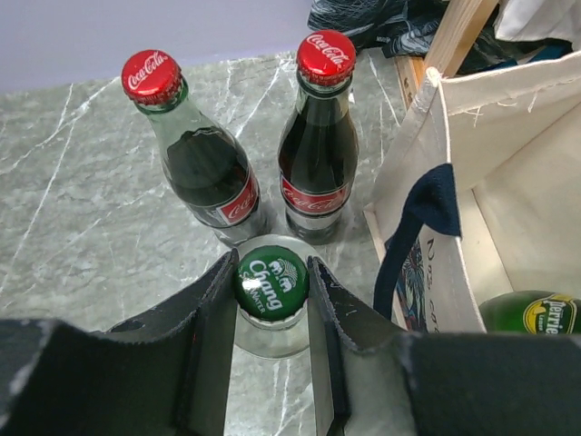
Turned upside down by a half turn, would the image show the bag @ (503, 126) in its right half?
No
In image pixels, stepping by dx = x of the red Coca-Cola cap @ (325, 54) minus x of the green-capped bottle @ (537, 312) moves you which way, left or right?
Left
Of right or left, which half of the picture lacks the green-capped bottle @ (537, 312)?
Left
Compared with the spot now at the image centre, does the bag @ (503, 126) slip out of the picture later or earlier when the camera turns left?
Earlier
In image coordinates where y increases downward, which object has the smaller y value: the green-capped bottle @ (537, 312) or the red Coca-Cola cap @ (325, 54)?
The red Coca-Cola cap
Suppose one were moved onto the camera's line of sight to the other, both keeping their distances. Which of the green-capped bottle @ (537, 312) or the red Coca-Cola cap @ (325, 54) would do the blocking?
The red Coca-Cola cap
